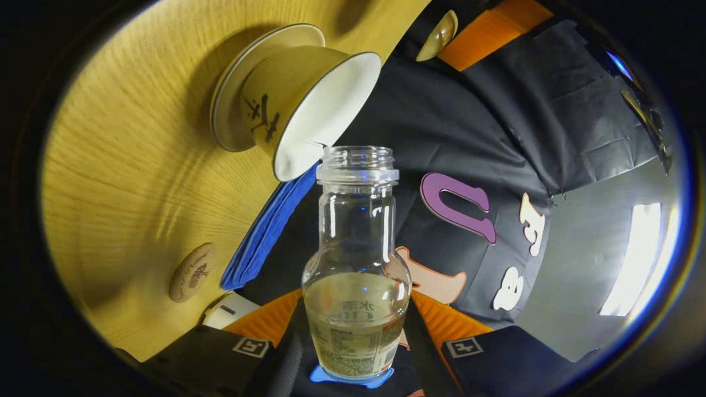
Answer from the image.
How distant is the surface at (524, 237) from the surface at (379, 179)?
about 1187 mm
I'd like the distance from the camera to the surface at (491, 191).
about 805 mm
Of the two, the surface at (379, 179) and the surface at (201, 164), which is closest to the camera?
the surface at (379, 179)
